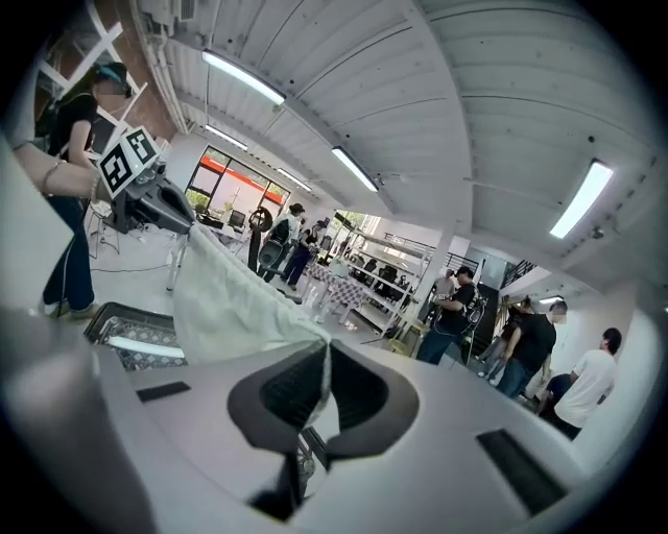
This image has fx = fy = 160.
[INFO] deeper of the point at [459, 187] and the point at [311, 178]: the point at [311, 178]
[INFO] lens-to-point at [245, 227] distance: 5.10 metres
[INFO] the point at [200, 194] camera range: 3.98 metres
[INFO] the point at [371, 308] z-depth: 3.85 metres
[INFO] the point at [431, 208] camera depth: 2.95 metres
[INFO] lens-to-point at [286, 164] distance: 3.66 metres
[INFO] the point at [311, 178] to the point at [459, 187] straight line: 3.61 metres
